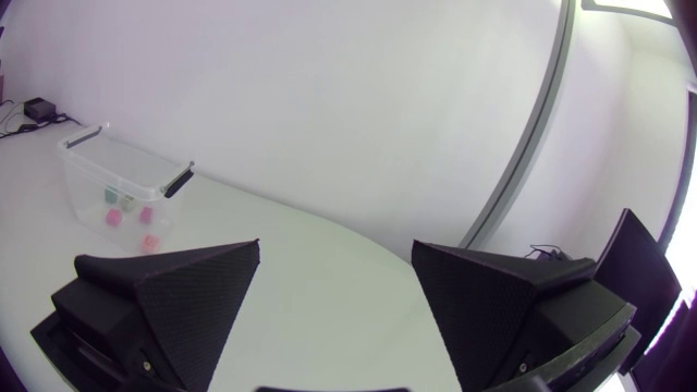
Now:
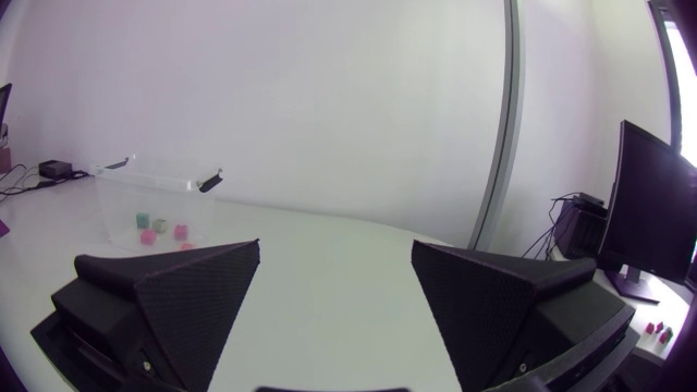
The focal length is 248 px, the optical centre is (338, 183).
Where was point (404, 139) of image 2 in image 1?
[403, 153]
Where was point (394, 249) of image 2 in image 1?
[362, 270]
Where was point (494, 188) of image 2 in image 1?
[480, 234]
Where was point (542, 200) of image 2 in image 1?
[522, 241]
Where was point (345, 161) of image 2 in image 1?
[335, 161]
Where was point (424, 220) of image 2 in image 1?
[400, 235]
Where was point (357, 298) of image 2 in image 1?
[311, 328]
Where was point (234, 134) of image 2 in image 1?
[222, 107]
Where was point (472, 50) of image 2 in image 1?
[503, 76]
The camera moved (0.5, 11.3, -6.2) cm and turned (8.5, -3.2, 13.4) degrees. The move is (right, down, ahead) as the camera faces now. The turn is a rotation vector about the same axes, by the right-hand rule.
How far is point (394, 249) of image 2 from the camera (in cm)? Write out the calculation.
Match in image 1: (362, 270)
Lens distortion: small
With the camera's turn undone = (362, 270) rotated by (-8.5, 3.2, -13.4) degrees = (404, 304)
Parallax in y = 304 - 249 = 55 px
Pixels from centre = 304 - 183 = 121 px
Depth = (focal length · move down - pixels from centre · move ahead) / parallax = (248 · 11.3 - 121 · (-6.2)) / 55 = (2802.4 - (-750.2)) / 55 = 3552.6 / 55 = 64.6 cm
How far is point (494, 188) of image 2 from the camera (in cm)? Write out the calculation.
Match in image 1: (480, 234)
Lens distortion: too large to triangulate
Depth by eye ≈ 62.5 cm
